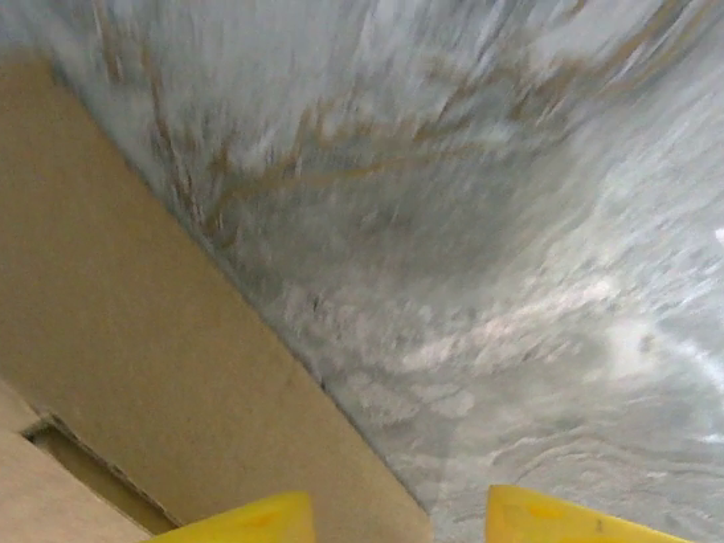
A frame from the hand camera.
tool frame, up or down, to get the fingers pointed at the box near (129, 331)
up
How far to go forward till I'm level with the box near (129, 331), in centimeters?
1.5
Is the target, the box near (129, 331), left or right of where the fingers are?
left
